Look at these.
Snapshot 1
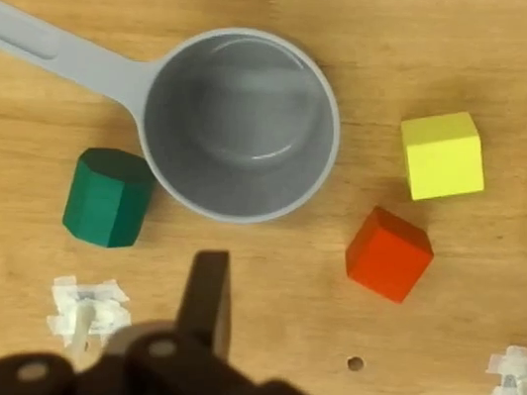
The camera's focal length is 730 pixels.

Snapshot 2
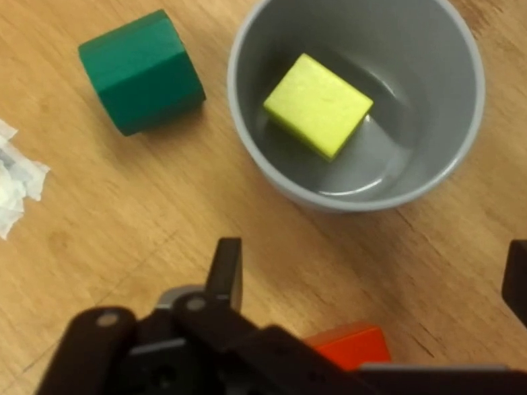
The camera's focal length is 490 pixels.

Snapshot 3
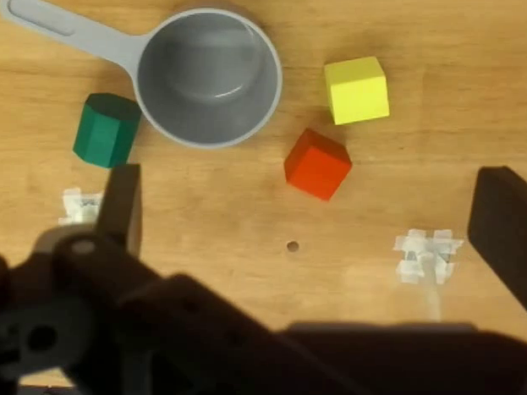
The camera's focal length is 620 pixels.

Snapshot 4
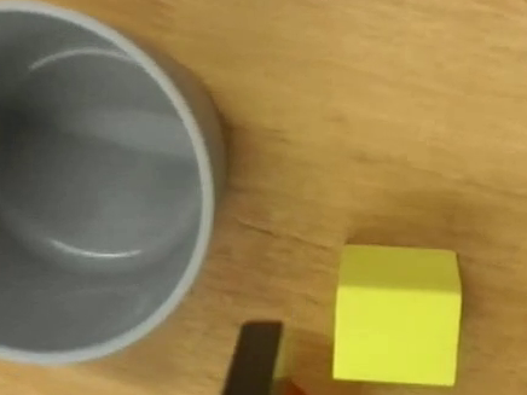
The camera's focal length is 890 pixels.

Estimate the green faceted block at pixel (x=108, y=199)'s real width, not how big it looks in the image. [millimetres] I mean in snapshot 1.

About 38 mm

